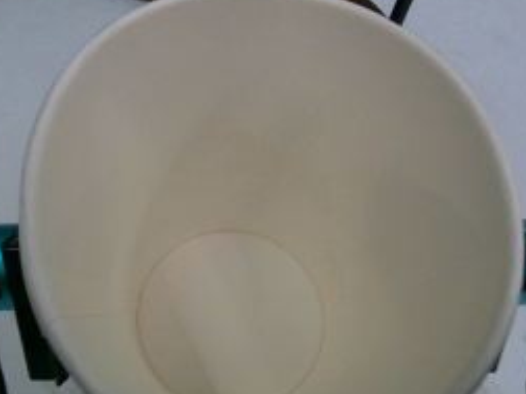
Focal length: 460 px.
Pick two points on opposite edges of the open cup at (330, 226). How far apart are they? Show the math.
Real size ≈ 7.3 cm
Edges: (19, 226), (520, 226)
Size in pixels = 520 - 19 = 501 px
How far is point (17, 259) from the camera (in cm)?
7.9
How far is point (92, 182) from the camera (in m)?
0.079
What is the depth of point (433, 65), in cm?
7.5
